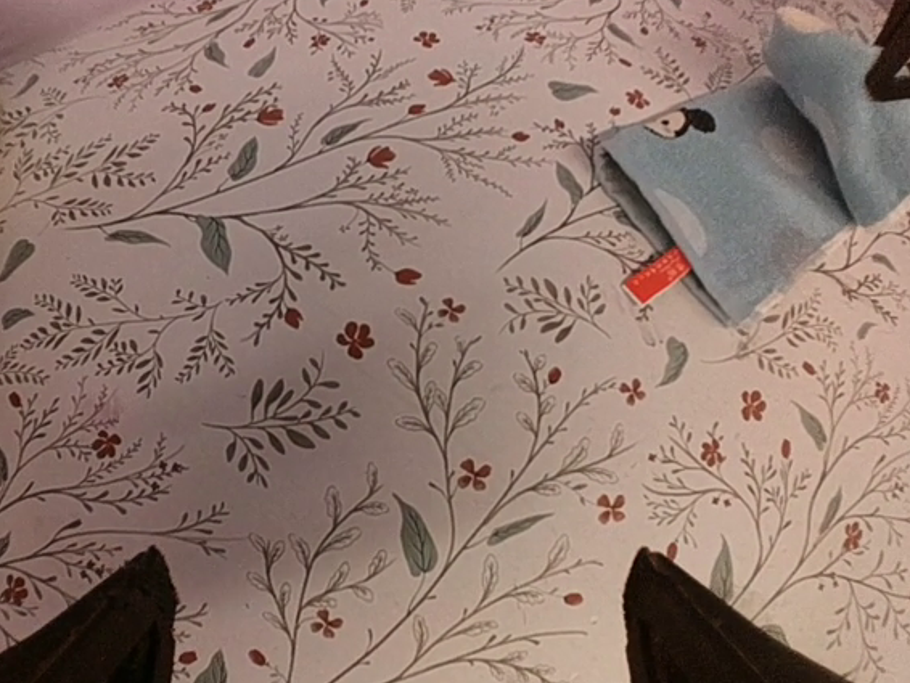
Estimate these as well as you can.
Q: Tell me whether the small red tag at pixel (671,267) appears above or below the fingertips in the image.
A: In the image, the small red tag at pixel (671,267) is above the fingertips.
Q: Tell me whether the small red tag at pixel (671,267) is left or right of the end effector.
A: From what I can see, right.
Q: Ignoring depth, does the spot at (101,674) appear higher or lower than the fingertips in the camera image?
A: In the camera image, the spot at (101,674) appears lower than the fingertips.
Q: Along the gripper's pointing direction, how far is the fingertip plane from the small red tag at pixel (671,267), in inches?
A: 7.1in from the fingertips.
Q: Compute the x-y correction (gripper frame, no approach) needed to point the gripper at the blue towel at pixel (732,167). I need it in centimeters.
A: The sideways and vertical offset from the gripper's axis to the blue towel at pixel (732,167) is 19.2cm right and 4.7cm up.
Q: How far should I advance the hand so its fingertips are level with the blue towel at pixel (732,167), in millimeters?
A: Roughly 218mm ahead of the tips.
